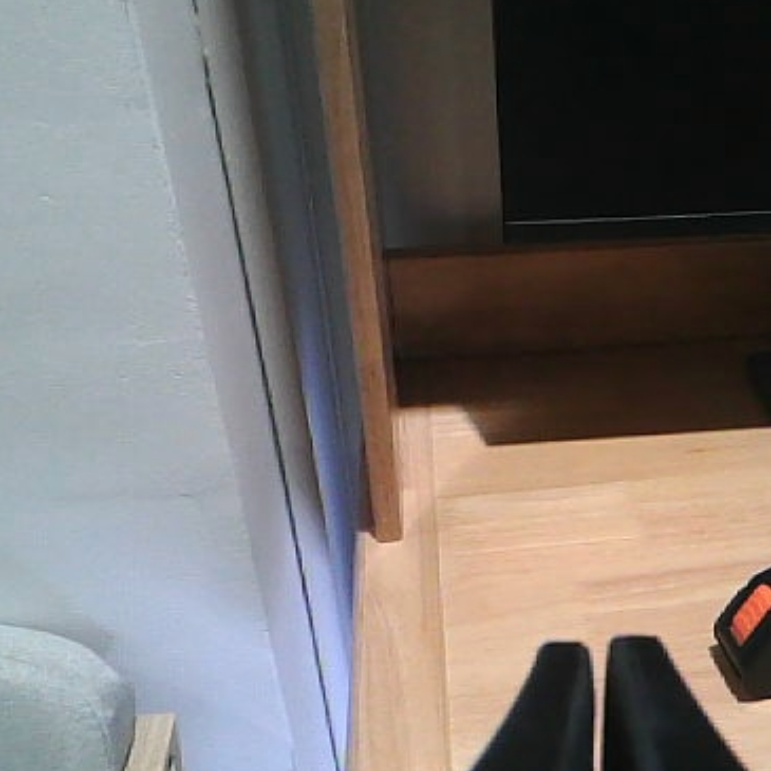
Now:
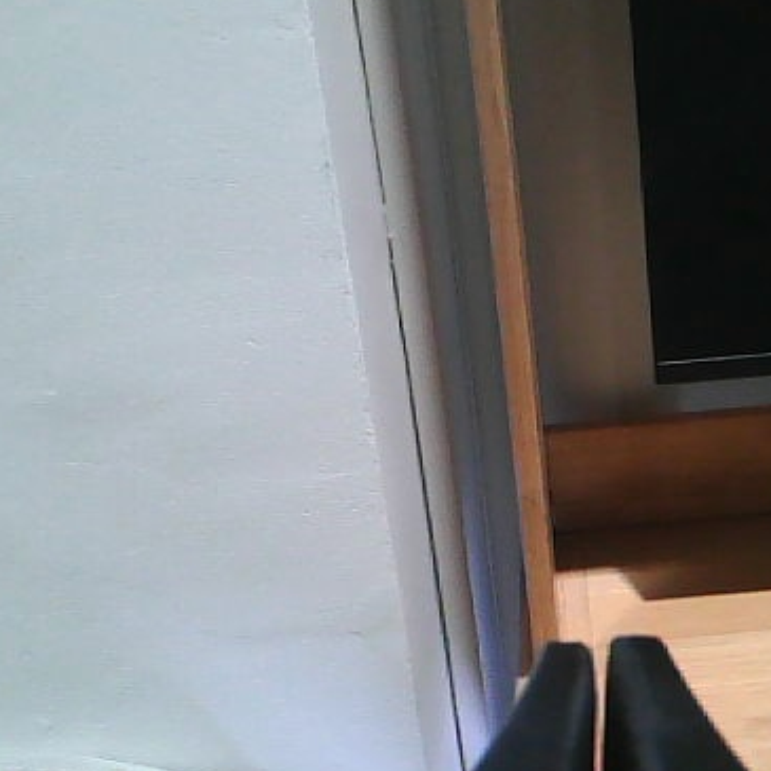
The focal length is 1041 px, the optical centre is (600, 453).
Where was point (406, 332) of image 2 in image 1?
[228, 167]
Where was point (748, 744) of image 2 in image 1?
[577, 607]
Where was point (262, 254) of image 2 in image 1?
[53, 100]
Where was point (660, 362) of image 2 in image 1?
[507, 218]
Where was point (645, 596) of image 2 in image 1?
[488, 441]
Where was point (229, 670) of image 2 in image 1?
[49, 530]
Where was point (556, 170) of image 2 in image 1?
out of view
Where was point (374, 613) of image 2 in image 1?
[205, 477]
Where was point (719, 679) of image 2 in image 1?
[555, 537]
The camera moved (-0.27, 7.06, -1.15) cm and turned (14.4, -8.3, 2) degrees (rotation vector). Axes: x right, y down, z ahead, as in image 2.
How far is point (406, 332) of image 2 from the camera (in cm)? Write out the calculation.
Same point in image 1: (228, 167)
Lens distortion: small
Corrected for the turn = (228, 167) rotated by (-14.4, 8.3, -2) degrees = (396, 451)
Disparity in y = 451 - 332 = 119 px
Pixels from centre = 451 - 453 = -2 px
Depth = (focal length · move down - pixels from centre · move ahead) / disparity = (1041 · 7.06 - (-2) · (-1.15)) / 119 = (7349.46 - 2.3) / 119 = 7347.16 / 119 = 61.7 cm
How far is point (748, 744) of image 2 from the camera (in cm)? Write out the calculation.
Same point in image 1: (577, 607)
Lens distortion: small
Corrected for the turn = (577, 607) rotated by (-14.4, 8.3, -2) degrees = (744, 892)
Disparity in y = 892 - 744 = 148 px
Pixels from centre = 892 - 453 = 439 px
Depth = (focal length · move down - pixels from centre · move ahead) / disparity = (1041 · 7.06 - 439 · (-1.15)) / 148 = (7349.46 - (-504.85)) / 148 = 7854.31 / 148 = 53.1 cm
